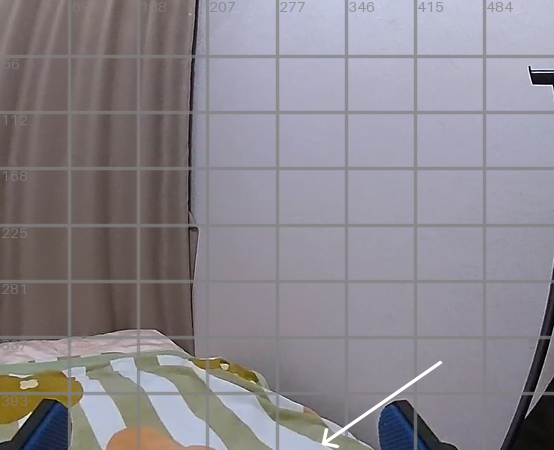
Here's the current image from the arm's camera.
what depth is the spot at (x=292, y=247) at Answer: The depth is 37.3 inches.
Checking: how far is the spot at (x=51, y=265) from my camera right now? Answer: It's 39.0 inches away.
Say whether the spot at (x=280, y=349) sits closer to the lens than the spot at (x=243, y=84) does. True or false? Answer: true
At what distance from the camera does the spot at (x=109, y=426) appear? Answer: Somewhere near 21.1 inches.
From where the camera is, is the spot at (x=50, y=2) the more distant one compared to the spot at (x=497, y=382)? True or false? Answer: true
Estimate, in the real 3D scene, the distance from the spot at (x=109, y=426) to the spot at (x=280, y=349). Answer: Around 20.1 inches, point to point.
